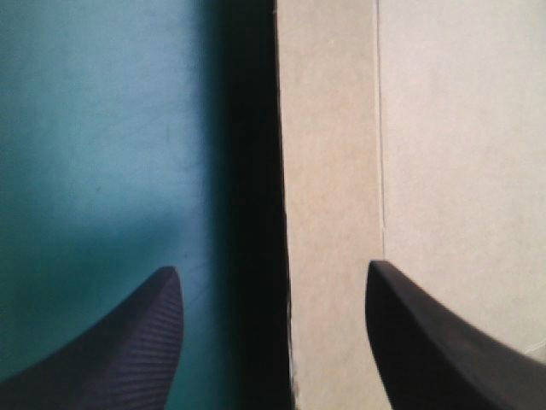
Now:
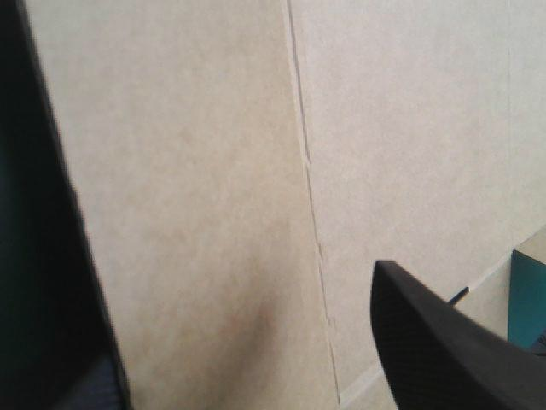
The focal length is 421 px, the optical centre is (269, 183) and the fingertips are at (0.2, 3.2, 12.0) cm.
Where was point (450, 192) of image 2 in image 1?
[494, 271]
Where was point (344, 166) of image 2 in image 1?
[409, 235]
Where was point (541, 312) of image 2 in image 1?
out of view
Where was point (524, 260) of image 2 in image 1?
out of view
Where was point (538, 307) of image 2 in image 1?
out of view
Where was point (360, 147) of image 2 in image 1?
[422, 223]
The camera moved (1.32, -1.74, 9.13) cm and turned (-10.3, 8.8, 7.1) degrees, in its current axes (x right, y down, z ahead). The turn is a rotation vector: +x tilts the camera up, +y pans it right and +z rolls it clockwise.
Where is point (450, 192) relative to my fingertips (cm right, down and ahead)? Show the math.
Same point in image 1: (494, 271)
Lens distortion: small
Corrected for the turn = (494, 271) rotated by (10.3, -8.8, -7.1) degrees = (418, 169)
Parallax in x = 418 - 450 = -32 px
Pixels from centre = 418 - 269 = 149 px
Depth = (focal length · move right - pixels from centre · move ahead) / parallax = (421 · 1.32 - 149 · 9.13) / (-32) = (555.72 - 1360.37) / (-32) = -804.65 / (-32) = 25.1 cm
Right of the camera = (x - centre x) · depth / focal length = (450 - 269) · 25.1 / 421 = 10.8 cm
Down from the camera = (y - centre y) · depth / focal length = (192 - 183) · 25.1 / 421 = 0.5 cm
From the fingertips = (right, down, depth) - fingertips = (10.8, 0.5, 25.1) - (0.2, 3.2, 12.0) = (10.6, -2.7, 13.1) cm
Is that point where the fingertips would close? no
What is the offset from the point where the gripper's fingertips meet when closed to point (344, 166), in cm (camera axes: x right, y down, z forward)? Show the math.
Same point in image 1: (409, 235)
Lens distortion: small
Corrected for the turn = (409, 235) rotated by (10.3, -8.8, -7.1) degrees = (340, 145)
Parallax in y = 145 - 166 = -21 px
Pixels from centre = 145 - 183 = -38 px
Depth = (focal length · move down - pixels from centre · move ahead) / parallax = (421 · (-1.74) - (-38) · 9.13) / (-21) = (-732.54 - (-346.94)) / (-21) = -385.6 / (-21) = 18.4 cm
Right of the camera = (x - centre x) · depth / focal length = (344 - 269) · 18.4 / 421 = 3.3 cm
Down from the camera = (y - centre y) · depth / focal length = (166 - 183) · 18.4 / 421 = -0.7 cm
From the fingertips = (right, down, depth) - fingertips = (3.3, -0.7, 18.4) - (0.2, 3.2, 12.0) = (3.1, -3.9, 6.4) cm
Is that point where the fingertips would close? no
